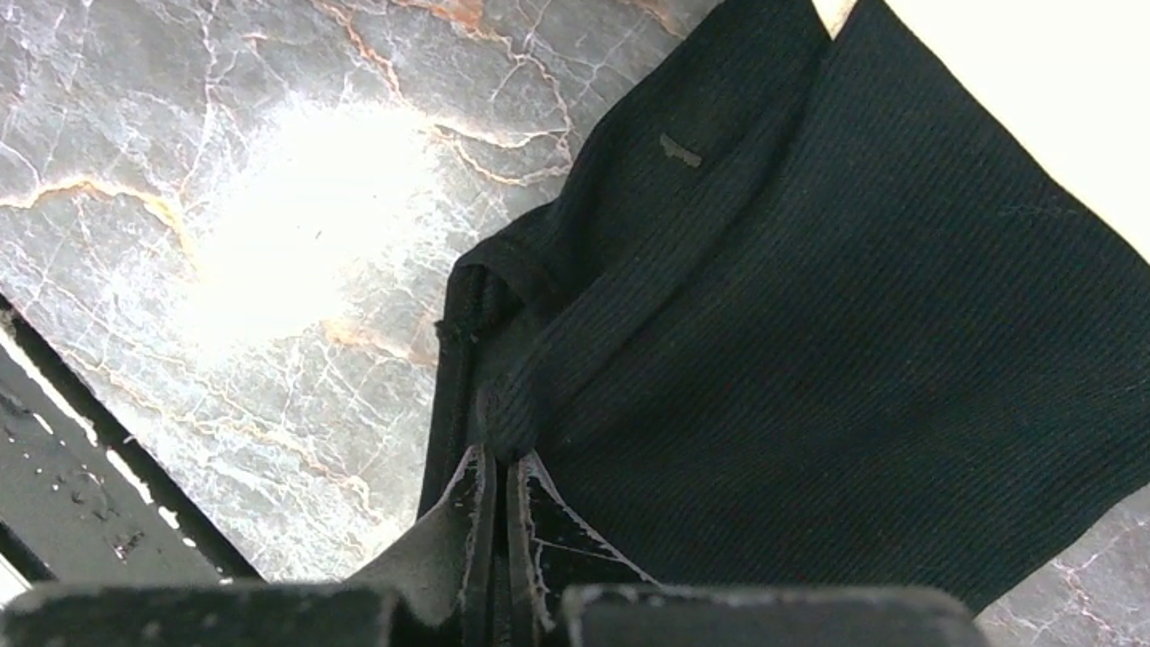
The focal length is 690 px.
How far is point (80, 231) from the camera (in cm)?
17.3
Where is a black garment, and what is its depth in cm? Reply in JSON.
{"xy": [817, 340], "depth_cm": 15.0}
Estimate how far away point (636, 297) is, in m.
0.146
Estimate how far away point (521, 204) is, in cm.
16.3
